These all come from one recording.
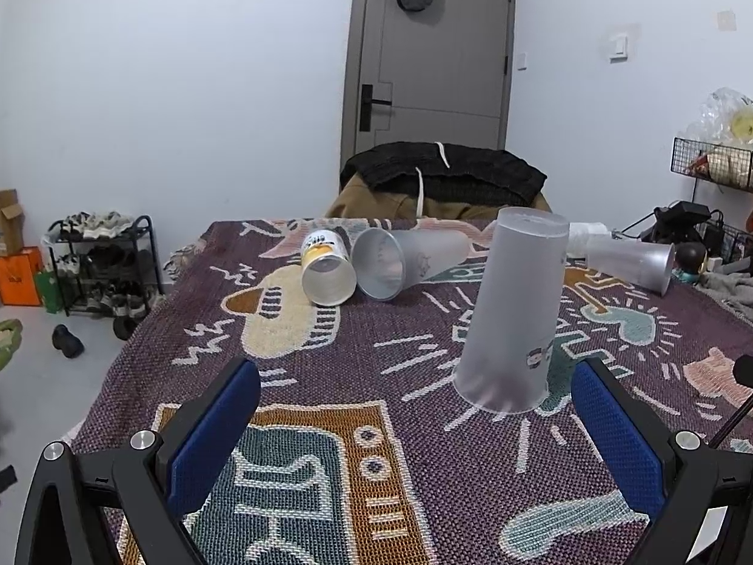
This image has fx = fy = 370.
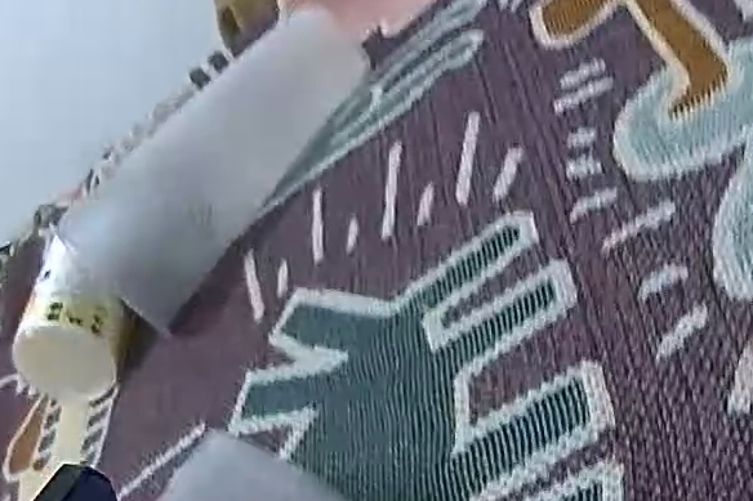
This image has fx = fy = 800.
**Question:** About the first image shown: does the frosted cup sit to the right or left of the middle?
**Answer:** right

